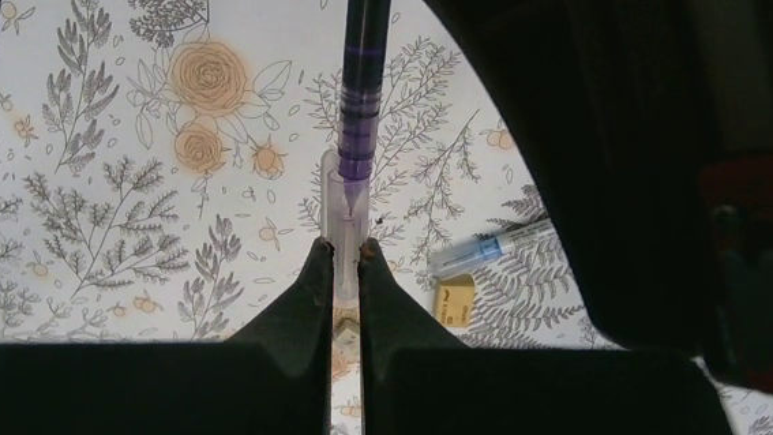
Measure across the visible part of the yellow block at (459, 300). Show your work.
Actual span ≈ 2.3 cm
Endpoints: (437, 298), (473, 302)
Span in pixels = √((473 - 437)² + (302 - 298)²) = 36 px
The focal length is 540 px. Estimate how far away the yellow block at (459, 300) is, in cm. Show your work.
Distance from the camera = focal length · actual span / span in pixels = 540 · 2.3 / 36 = 34.5 cm
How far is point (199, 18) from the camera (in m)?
0.268
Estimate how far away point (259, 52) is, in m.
0.275
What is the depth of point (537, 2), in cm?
6.2
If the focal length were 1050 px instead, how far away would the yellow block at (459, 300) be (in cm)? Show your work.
Distance from the camera = focal length · actual span / span in pixels = 1050 · 2.3 / 36 = 67.1 cm
